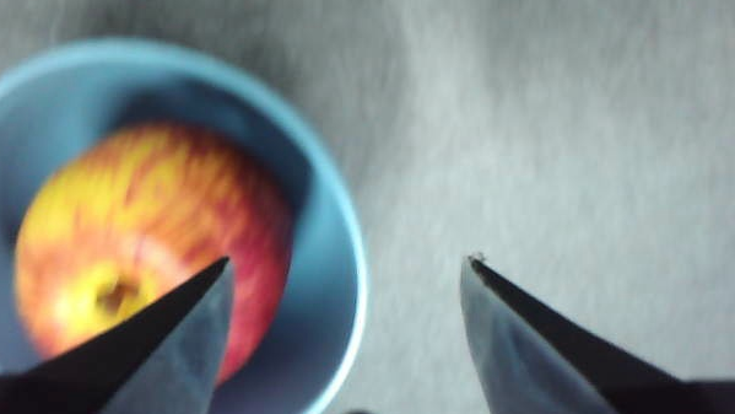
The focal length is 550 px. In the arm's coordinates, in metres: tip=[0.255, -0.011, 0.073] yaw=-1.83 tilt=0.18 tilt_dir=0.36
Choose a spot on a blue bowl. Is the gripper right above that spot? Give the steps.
Blue bowl: pixel (318, 166)
Spot straight below the gripper: (362, 225)
Offset right in the picture: about -0.013 m
Offset up in the picture: about 0.017 m
Picture right, in the arm's axes = (cos(yaw), sin(yaw)) = (cos(-1.83), sin(-1.83)) = (-0.256, -0.967)
Picture up, in the arm's axes = (-sin(yaw), cos(yaw)) = (0.967, -0.256)
Move = offset right * picture right + offset up * picture up = -0.013 * (-0.256, -0.967) + 0.017 * (0.967, -0.256) = (0.020, 0.008) m
Goal = tip + move = (0.255, -0.011) + (0.020, 0.008) = (0.275, -0.003) m
Distance to move = sqrt(0.020^2 + 0.008^2) = 0.022 m
Lined up (within 0.02 m)? 0.022 >= 0.02, so no
